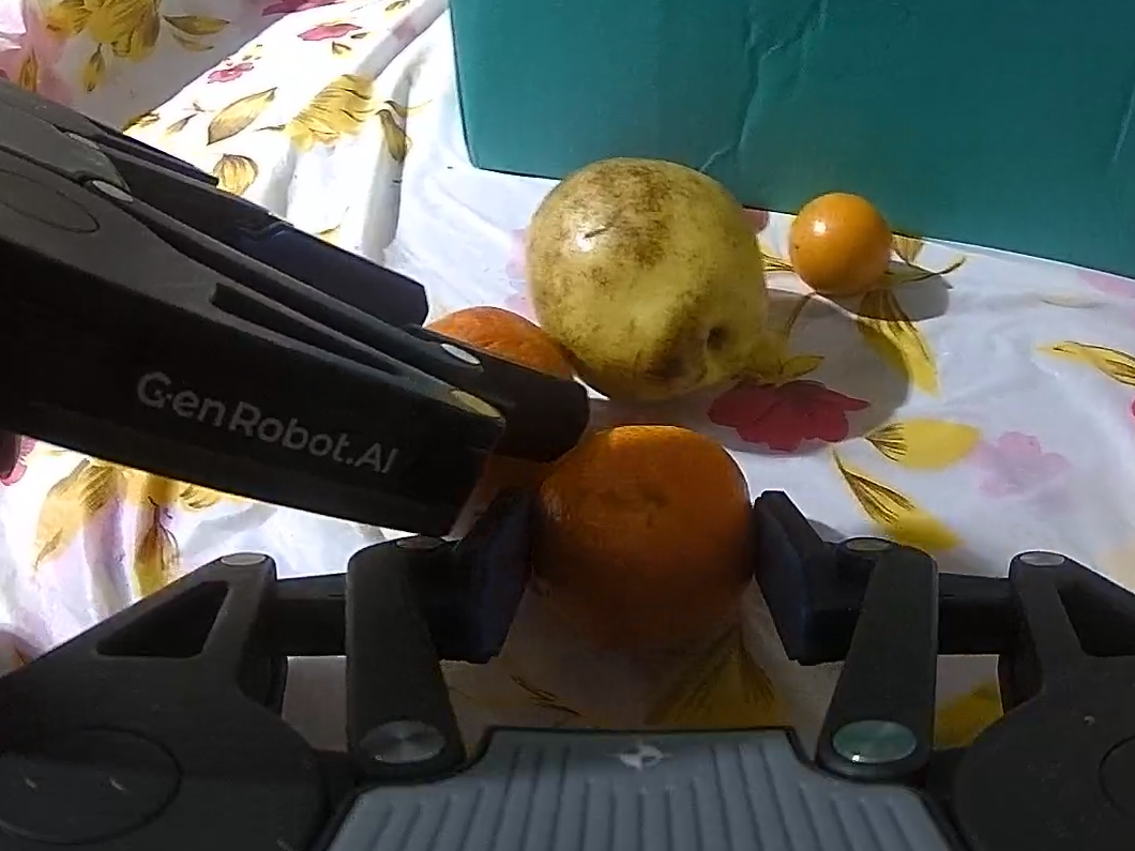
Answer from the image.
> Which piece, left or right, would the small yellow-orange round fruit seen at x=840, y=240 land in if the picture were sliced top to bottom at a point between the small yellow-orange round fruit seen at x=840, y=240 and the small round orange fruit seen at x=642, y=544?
right
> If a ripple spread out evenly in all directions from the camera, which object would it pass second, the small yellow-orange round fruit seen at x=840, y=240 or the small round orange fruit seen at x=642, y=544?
the small yellow-orange round fruit
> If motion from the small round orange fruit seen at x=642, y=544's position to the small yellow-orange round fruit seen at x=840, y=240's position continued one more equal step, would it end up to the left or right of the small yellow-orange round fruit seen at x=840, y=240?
right
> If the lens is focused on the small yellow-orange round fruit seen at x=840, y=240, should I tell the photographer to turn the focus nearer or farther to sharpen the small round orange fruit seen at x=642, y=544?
nearer
